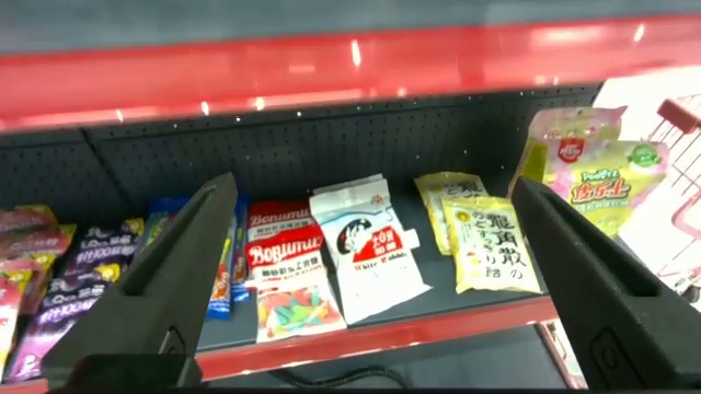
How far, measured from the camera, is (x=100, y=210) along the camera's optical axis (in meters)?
0.67

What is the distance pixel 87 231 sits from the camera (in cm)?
67.1

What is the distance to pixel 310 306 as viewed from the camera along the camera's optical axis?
535 mm

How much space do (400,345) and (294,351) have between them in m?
0.16

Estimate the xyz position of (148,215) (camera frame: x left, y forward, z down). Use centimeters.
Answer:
(38.7, 68.9, 2.7)

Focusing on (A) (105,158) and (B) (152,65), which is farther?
(A) (105,158)

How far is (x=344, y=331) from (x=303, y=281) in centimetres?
9.4

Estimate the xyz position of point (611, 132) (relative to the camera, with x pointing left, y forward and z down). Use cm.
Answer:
(-42.2, 58.3, -11.0)

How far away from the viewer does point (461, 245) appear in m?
0.60

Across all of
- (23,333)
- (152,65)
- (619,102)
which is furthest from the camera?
(619,102)

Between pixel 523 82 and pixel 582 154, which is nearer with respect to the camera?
pixel 523 82

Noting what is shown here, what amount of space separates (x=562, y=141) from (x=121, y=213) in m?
0.77

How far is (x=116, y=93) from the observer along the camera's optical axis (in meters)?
0.21

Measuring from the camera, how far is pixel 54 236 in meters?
0.63

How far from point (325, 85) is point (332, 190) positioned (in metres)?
0.40

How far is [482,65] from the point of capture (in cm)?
23.7

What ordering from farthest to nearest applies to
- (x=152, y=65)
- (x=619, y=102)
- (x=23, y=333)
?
(x=619, y=102) → (x=23, y=333) → (x=152, y=65)

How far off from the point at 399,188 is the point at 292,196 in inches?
8.42

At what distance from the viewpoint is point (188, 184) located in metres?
0.66

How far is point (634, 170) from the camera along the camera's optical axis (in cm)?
52.8

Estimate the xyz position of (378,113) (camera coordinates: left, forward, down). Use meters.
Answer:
(-0.049, 0.639, -0.155)

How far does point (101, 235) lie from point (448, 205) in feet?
2.05

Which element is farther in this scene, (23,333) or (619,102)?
(619,102)
